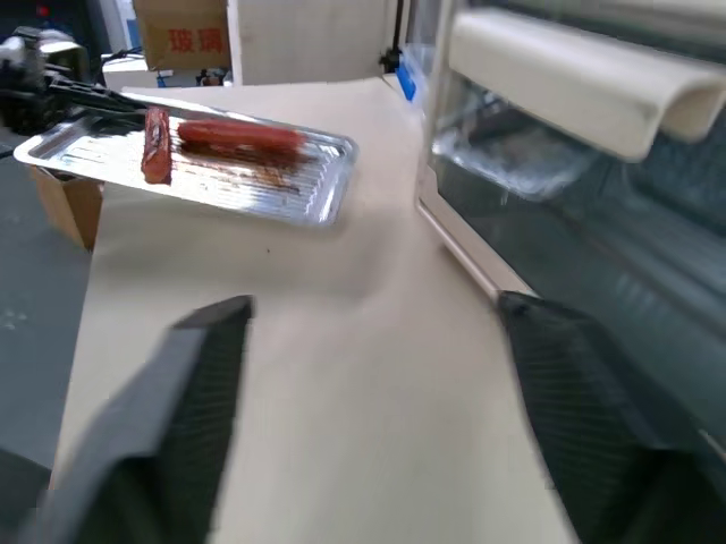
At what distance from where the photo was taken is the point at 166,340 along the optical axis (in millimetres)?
74

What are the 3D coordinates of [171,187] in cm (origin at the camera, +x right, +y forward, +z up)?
(-14.1, 34.0, 6.5)

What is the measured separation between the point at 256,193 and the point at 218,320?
29.3 centimetres

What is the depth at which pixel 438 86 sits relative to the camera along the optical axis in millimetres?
286

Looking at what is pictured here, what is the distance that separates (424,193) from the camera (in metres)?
0.31

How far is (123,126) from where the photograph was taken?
37.6 cm

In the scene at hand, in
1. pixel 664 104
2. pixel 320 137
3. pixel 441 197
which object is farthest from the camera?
pixel 320 137

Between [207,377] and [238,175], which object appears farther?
[238,175]

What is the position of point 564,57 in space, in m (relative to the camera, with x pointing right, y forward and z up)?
(0.076, 0.162, 0.079)

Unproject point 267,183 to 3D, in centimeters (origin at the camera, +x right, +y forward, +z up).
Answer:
(-7.5, 37.4, 7.5)

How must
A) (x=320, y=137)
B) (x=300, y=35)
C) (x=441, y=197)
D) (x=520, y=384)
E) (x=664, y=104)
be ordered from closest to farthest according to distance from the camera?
(x=520, y=384), (x=664, y=104), (x=441, y=197), (x=320, y=137), (x=300, y=35)

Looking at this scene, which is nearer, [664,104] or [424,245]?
[664,104]

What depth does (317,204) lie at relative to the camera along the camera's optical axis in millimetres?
361

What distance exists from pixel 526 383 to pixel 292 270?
24.1 cm

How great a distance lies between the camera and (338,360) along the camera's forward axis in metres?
0.25

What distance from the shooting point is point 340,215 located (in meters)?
0.38

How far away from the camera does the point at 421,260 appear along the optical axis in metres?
0.33

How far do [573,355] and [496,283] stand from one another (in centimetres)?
18.8

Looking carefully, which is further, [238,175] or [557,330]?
[238,175]

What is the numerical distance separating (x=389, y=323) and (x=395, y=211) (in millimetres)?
140

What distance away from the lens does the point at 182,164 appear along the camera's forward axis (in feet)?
1.22

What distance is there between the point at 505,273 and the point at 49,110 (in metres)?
0.35

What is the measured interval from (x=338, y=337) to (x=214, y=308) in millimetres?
177
